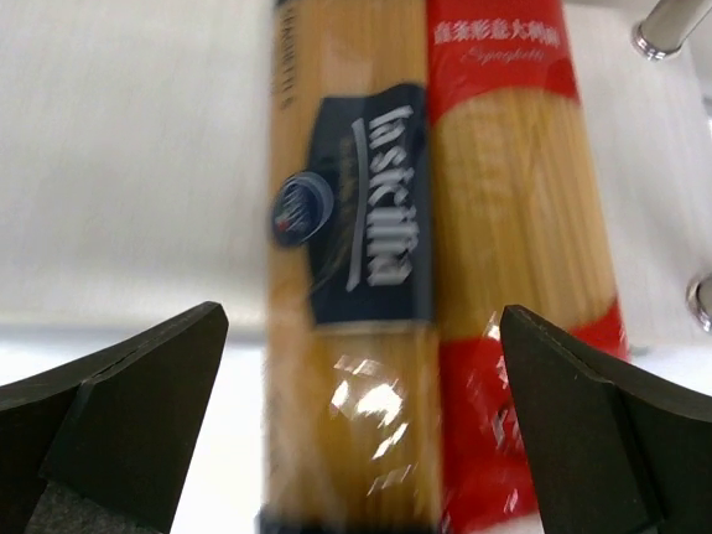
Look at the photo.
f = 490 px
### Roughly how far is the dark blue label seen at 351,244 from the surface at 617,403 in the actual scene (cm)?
11.6 centimetres

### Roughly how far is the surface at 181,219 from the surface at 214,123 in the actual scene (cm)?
5.3 centimetres

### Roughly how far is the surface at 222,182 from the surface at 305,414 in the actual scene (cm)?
11.6 centimetres

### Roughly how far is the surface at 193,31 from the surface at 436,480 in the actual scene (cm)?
24.4 centimetres

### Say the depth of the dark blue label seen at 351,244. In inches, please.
7.0 inches

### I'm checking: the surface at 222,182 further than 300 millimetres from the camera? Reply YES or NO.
NO

